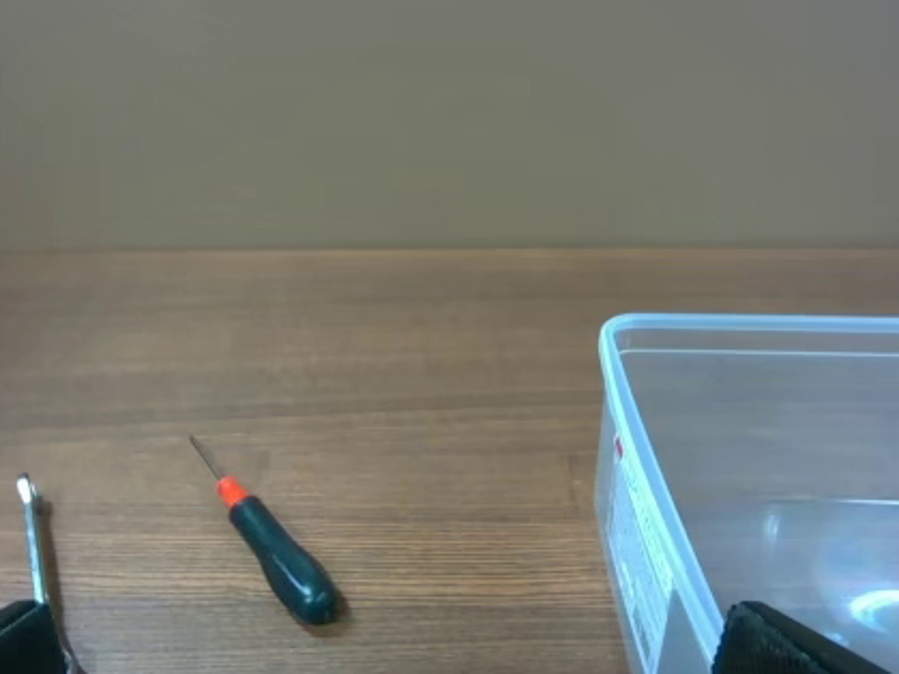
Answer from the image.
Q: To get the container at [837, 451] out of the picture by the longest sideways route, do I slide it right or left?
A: left
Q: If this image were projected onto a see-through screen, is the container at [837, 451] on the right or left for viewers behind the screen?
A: left
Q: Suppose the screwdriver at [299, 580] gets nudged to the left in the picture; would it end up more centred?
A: no
